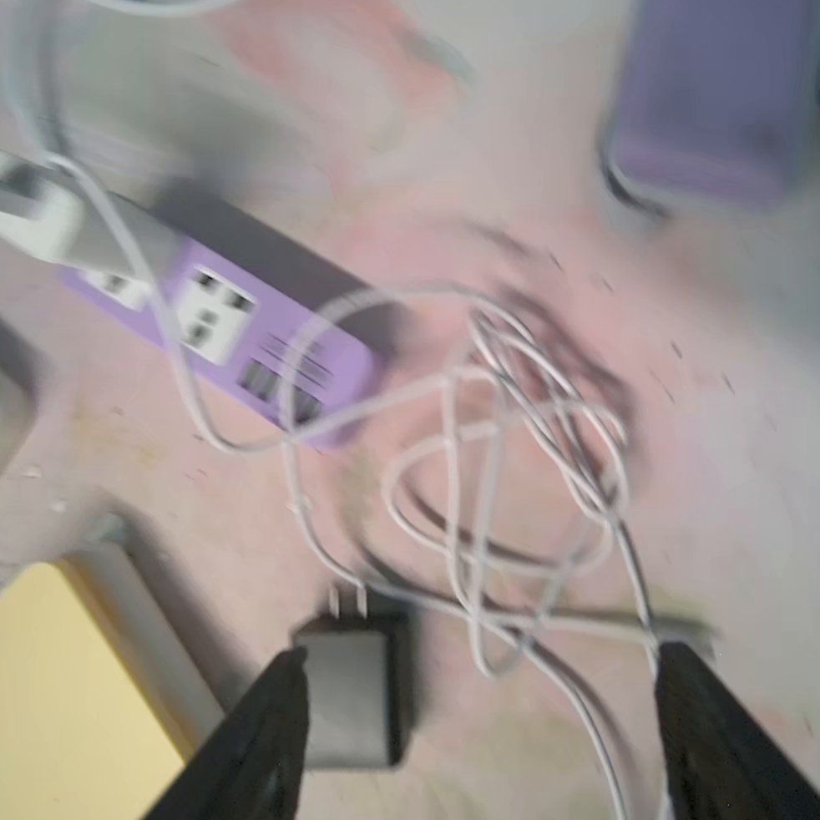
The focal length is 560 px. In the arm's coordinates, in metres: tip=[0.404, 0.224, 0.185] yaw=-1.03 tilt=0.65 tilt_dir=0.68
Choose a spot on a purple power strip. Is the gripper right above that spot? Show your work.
Purple power strip: at (341, 370)
Where the gripper would land: (510, 534)
Offset right in the picture ≈ -0.072 m
Offset up in the picture ≈ 0.068 m
Picture right, in the arm's axes = (cos(yaw), sin(yaw)) = (cos(-1.03), sin(-1.03)) = (0.515, -0.857)
Picture up, in the arm's axes = (-sin(yaw), cos(yaw)) = (0.857, 0.515)
Move = offset right * picture right + offset up * picture up = -0.072 * (0.515, -0.857) + 0.068 * (0.857, 0.515) = (0.021, 0.097) m
New position = tip + move = (0.404, 0.224) + (0.021, 0.097) = (0.425, 0.321) m
Length of the move = sqrt(0.021^2 + 0.097^2) = 0.099 m
Lined up (within 0.02 m)? 0.099 >= 0.02, so no
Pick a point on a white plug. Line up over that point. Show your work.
White plug: at (57, 231)
Where the gripper would land: (510, 534)
Offset right in the picture ≈ -0.165 m
Offset up in the picture ≈ 0.110 m
Picture right, in the arm's axes = (cos(yaw), sin(yaw)) = (cos(-1.03), sin(-1.03)) = (0.515, -0.857)
Picture up, in the arm's axes = (-sin(yaw), cos(yaw)) = (0.857, 0.515)
Move = offset right * picture right + offset up * picture up = -0.165 * (0.515, -0.857) + 0.110 * (0.857, 0.515) = (0.009, 0.198) m
New position = tip + move = (0.404, 0.224) + (0.009, 0.198) = (0.413, 0.422) m
Length of the move = sqrt(0.009^2 + 0.198^2) = 0.198 m
Lined up before the move (within 0.02 m)? 0.198 >= 0.02, so no
